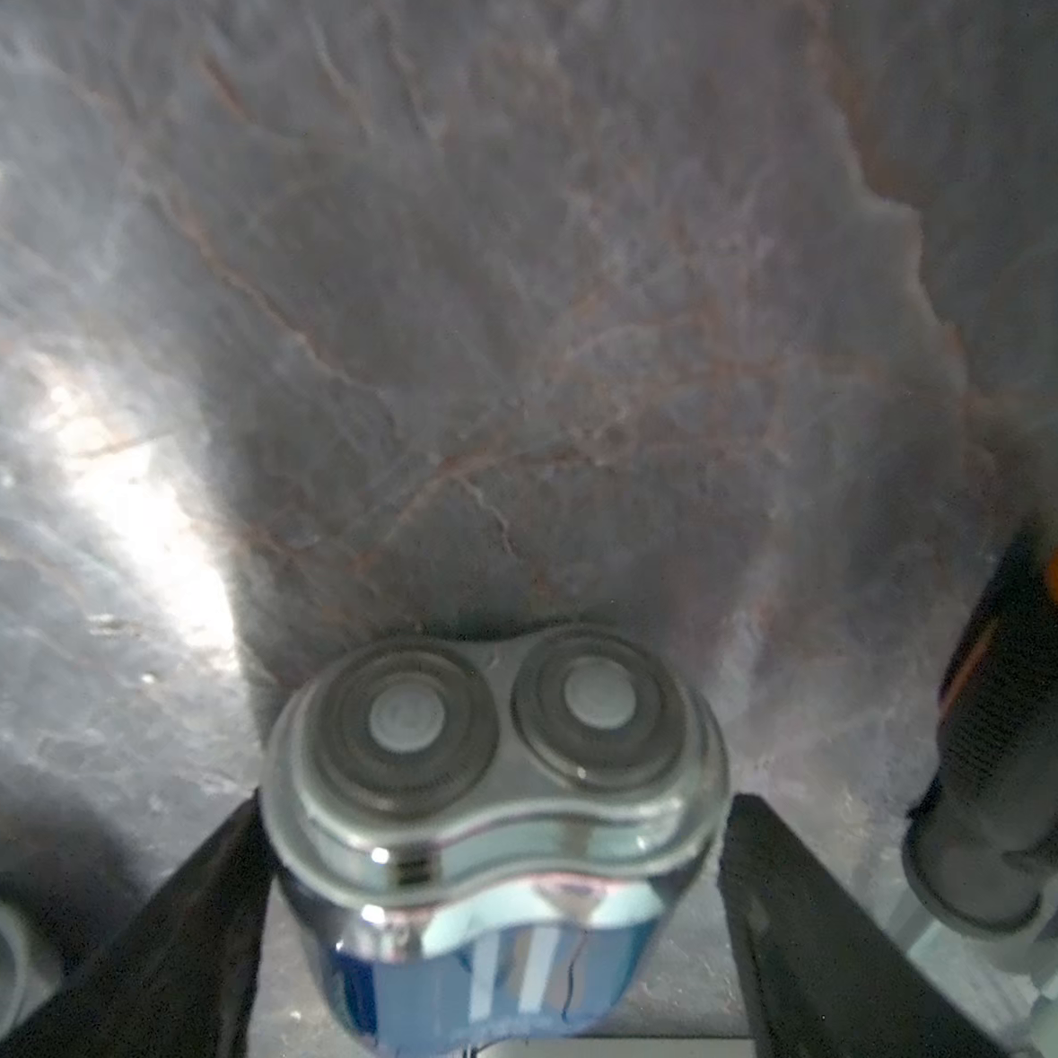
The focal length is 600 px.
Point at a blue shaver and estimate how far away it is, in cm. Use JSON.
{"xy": [493, 755], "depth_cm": 7.1}
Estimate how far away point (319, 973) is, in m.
0.08
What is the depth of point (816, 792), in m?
0.13
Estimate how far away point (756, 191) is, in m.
0.06
